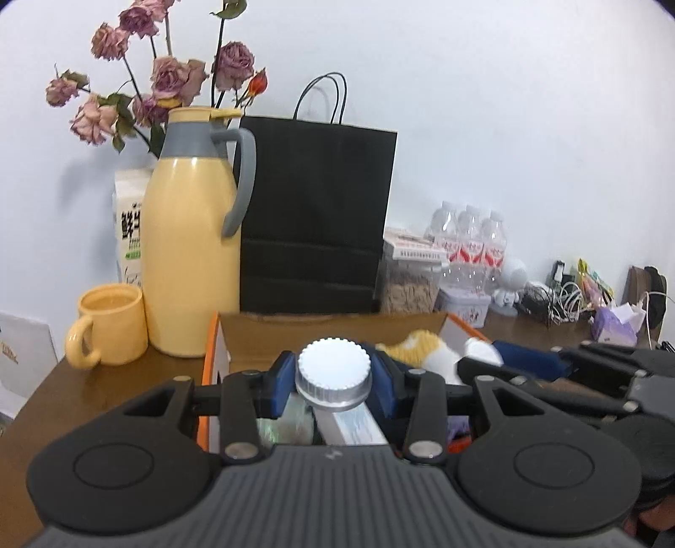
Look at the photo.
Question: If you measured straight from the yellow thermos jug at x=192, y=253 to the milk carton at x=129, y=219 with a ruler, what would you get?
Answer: roughly 15.4 cm

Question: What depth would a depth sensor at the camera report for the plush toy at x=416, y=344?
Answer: roughly 35.6 cm

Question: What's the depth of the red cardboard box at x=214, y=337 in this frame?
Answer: roughly 30.8 cm

